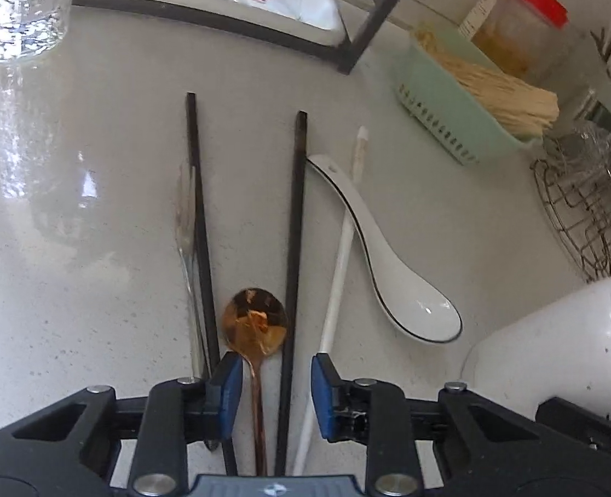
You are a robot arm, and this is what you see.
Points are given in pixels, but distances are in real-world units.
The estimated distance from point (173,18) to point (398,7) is 11.9 in.
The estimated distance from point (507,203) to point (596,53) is 11.4 in.
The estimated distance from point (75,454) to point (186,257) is 5.4 in.
